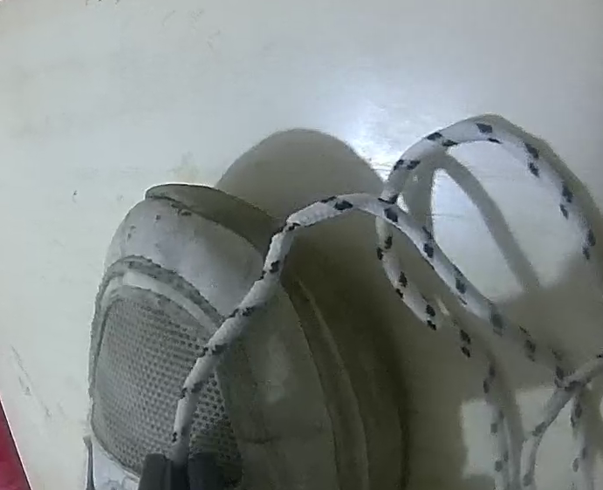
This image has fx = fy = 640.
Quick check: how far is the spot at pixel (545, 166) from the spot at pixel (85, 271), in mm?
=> Straight line: 202 millimeters.
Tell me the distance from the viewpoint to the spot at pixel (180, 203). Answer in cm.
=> 15.0 centimeters.
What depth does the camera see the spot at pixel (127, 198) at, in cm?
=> Somewhere near 23.7 centimeters.
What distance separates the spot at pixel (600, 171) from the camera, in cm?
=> 13.3 centimeters or so.
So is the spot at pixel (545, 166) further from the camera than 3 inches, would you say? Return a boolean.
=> True
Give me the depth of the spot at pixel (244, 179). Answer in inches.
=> Estimated at 7.8 inches.
